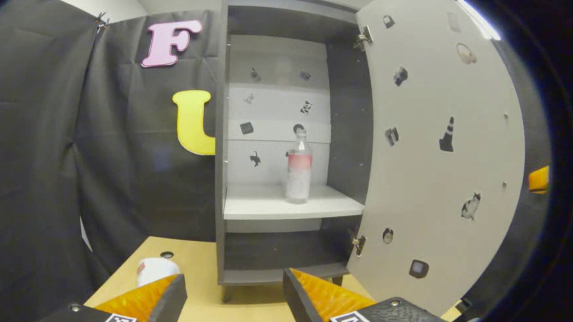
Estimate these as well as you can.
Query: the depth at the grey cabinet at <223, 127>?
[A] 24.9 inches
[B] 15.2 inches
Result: [B]
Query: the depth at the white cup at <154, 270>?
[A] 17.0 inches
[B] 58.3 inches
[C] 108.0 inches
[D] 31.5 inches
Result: [A]
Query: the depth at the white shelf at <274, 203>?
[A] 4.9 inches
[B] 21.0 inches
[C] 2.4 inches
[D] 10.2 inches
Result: [B]
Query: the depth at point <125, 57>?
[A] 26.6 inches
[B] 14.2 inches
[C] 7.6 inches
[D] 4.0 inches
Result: [A]
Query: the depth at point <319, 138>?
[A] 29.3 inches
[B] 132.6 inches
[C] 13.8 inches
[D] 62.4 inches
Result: [A]
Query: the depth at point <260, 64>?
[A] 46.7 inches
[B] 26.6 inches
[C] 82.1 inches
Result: [B]
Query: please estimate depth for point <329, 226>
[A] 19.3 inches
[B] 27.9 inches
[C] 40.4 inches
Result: [B]
